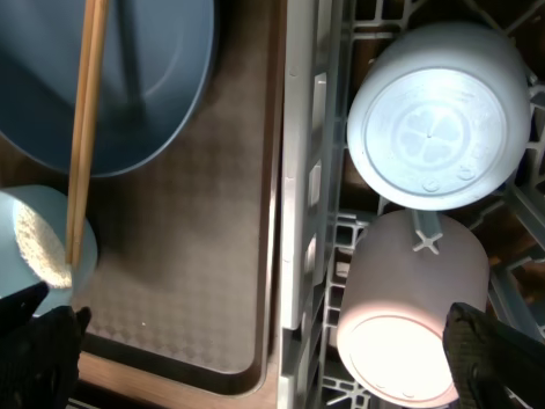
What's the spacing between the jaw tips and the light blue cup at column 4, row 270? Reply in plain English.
Distance from the fingertips to the light blue cup at column 4, row 270: 34.7 cm.
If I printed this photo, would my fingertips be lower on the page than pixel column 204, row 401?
No.
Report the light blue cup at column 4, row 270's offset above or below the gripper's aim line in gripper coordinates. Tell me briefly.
The gripper should go 13.5 cm down.
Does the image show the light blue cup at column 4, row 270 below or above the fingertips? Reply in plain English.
The light blue cup at column 4, row 270 appears above the fingertips in the image.
